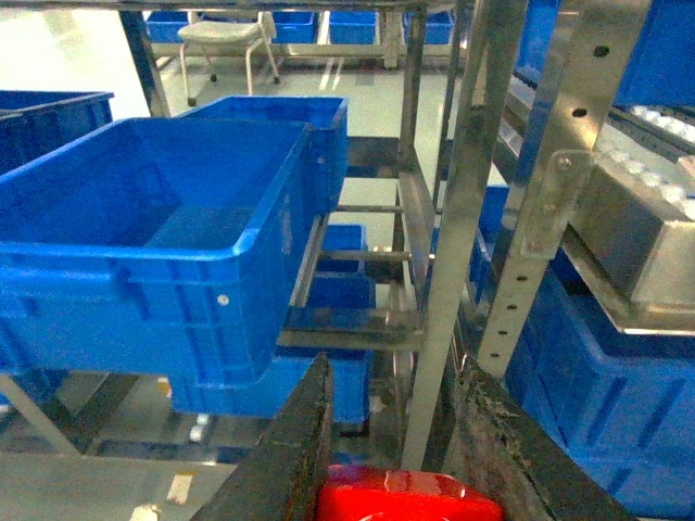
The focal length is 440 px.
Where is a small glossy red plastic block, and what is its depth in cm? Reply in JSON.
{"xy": [355, 493], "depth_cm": 7.5}
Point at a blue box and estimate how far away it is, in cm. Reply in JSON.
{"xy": [324, 113], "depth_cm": 110.1}
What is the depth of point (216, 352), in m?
0.41
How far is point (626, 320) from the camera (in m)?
0.39
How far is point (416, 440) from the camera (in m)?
0.70
